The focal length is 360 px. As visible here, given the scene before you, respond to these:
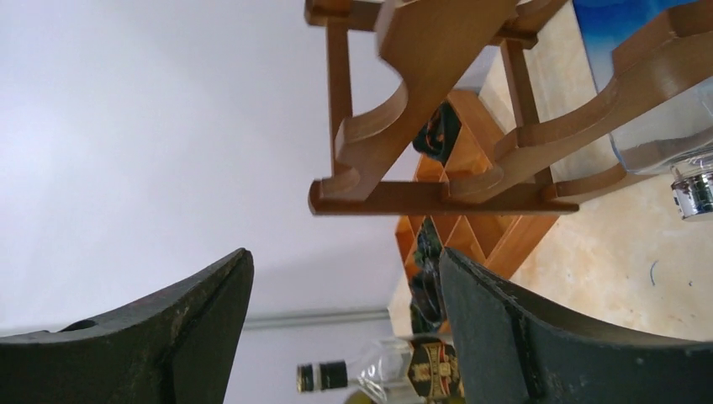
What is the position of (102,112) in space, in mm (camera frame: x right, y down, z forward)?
(-354, -129, 502)

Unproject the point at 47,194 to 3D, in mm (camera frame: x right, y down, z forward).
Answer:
(-505, -16, 586)

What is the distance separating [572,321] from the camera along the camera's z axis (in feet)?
0.252

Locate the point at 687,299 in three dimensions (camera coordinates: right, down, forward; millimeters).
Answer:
(247, 71, 269)

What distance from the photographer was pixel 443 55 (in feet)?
0.453

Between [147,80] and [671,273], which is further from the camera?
[147,80]

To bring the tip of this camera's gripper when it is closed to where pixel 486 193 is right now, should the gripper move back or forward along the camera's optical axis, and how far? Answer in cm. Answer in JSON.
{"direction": "forward", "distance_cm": 15.1}

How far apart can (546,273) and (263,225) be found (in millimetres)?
506

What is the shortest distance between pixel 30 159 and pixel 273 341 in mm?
641

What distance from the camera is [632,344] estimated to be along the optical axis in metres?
0.049

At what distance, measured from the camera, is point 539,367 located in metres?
0.071

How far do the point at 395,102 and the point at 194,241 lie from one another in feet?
2.153

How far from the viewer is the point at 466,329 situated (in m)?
0.114

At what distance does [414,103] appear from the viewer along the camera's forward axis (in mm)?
166

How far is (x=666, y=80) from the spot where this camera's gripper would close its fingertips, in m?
0.162

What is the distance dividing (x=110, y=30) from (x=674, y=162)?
1.837 ft

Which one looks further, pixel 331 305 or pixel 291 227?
pixel 331 305

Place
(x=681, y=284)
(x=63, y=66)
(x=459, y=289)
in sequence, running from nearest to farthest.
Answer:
(x=459, y=289)
(x=681, y=284)
(x=63, y=66)

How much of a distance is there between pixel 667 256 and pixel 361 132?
268 millimetres

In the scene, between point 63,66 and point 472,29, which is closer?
point 472,29

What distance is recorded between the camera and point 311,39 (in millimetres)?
478

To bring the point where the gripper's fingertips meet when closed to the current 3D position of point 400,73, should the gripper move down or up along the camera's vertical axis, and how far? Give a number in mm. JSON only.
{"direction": "up", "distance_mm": 73}

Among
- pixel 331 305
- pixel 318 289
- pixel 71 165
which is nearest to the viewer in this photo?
pixel 71 165

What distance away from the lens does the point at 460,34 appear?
0.422 ft

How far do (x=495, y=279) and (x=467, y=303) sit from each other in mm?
13

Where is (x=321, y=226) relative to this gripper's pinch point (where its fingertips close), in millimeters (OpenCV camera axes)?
(-69, 26, 603)

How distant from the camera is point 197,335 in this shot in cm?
9.2
